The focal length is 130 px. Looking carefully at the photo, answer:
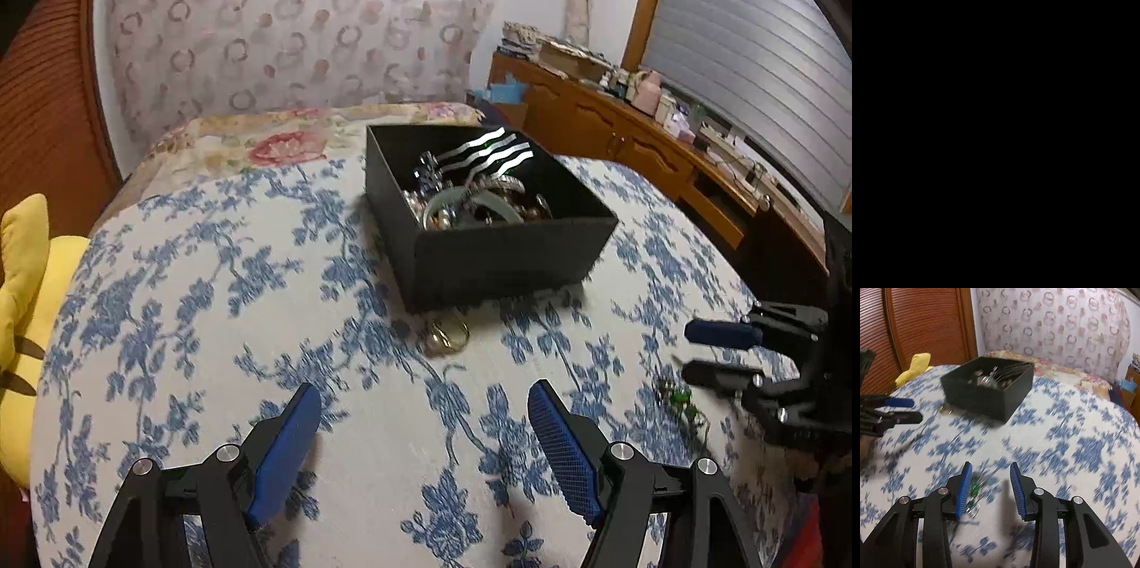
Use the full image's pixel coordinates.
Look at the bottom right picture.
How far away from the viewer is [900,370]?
0.675m

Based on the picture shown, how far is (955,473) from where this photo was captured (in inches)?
5.68

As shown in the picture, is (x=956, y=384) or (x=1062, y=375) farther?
(x=1062, y=375)

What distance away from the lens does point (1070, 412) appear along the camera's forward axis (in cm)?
21.4

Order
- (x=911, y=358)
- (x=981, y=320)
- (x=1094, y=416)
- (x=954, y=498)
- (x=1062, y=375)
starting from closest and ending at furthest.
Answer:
1. (x=954, y=498)
2. (x=1094, y=416)
3. (x=911, y=358)
4. (x=1062, y=375)
5. (x=981, y=320)

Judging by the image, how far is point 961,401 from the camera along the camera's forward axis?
8.48 inches

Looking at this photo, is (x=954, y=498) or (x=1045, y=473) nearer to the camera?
(x=954, y=498)

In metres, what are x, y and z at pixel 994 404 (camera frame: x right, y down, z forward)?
(-0.008, -0.032, 0.181)

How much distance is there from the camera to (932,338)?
0.769 meters

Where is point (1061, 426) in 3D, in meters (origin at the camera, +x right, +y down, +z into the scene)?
(0.096, -0.004, 0.192)

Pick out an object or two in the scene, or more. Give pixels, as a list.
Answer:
- slatted wooden door [905, 331]

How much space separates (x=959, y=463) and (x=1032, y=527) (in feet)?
0.366

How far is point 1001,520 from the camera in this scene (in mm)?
106

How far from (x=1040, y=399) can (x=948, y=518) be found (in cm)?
23.6

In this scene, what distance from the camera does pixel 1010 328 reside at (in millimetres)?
1613

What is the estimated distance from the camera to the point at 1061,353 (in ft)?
5.155

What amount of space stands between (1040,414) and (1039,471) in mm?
100

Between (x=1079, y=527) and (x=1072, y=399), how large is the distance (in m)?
0.251
